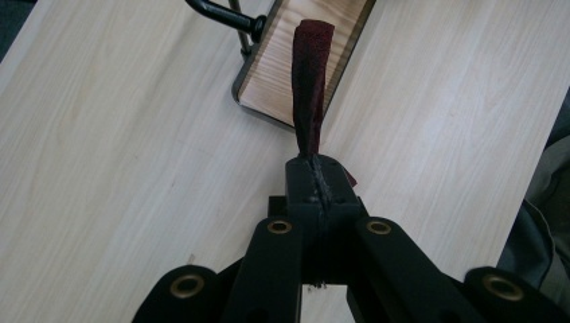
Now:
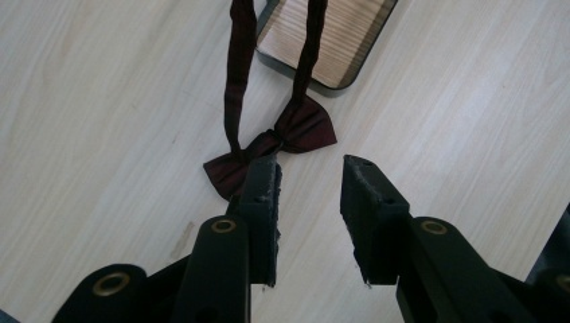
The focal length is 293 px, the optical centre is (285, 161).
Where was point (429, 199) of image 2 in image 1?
[398, 217]
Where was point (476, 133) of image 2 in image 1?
[433, 156]
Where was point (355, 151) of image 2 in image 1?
hidden
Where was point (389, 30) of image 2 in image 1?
[349, 75]
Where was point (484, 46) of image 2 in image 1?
[431, 82]
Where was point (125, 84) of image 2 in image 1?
[128, 138]
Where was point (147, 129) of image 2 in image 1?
[149, 176]
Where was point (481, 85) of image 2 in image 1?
[433, 115]
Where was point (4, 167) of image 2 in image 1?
[26, 219]
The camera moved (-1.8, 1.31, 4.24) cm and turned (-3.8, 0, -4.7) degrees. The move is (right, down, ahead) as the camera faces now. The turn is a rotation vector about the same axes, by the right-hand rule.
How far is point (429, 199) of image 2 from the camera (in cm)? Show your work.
In image 1: (398, 217)
Lens distortion: small
With the camera's turn undone = (398, 217) rotated by (3.8, 0, 4.7) degrees = (393, 206)
Parallax in x = 393 - 429 = -36 px
Pixels from centre = 393 - 285 = 108 px
Depth = (focal length * move right - pixels from centre * move ahead) / parallax = (293 * (-1.8) - 108 * 4.24) / (-36) = (-527.4 - 457.92) / (-36) = -985.32 / (-36) = 27.4 cm
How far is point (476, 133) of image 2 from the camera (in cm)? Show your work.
In image 1: (433, 156)
Lens distortion: small
With the camera's turn undone = (433, 156) rotated by (3.8, 0, 4.7) degrees = (434, 149)
Parallax in x = 434 - 476 = -42 px
Pixels from centre = 434 - 285 = 149 px
Depth = (focal length * move right - pixels from centre * move ahead) / parallax = (293 * (-1.8) - 149 * 4.24) / (-42) = (-527.4 - 631.76) / (-42) = -1159.16 / (-42) = 27.6 cm
